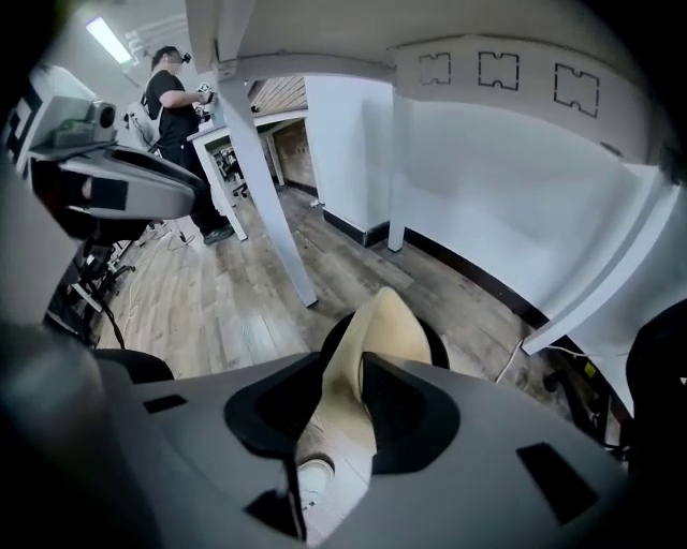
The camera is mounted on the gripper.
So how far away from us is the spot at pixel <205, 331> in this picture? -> Approximately 0.574 m.
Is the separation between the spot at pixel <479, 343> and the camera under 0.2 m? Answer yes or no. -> No.
